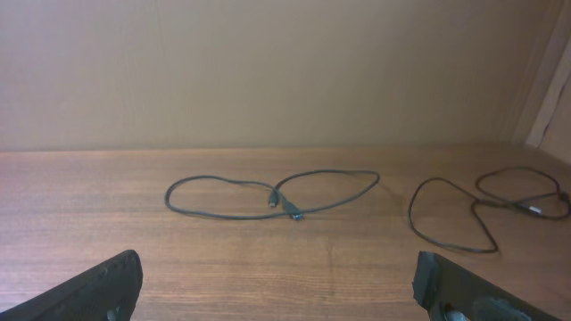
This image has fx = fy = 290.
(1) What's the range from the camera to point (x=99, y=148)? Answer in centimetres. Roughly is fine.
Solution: 64 centimetres
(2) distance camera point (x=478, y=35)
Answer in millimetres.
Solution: 533 millimetres
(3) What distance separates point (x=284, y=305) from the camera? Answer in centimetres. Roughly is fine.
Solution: 28 centimetres
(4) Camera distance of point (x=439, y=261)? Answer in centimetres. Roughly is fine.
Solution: 8 centimetres
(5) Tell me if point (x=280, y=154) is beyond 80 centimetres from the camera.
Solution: no
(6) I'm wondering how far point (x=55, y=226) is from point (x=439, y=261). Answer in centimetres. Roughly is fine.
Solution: 49 centimetres
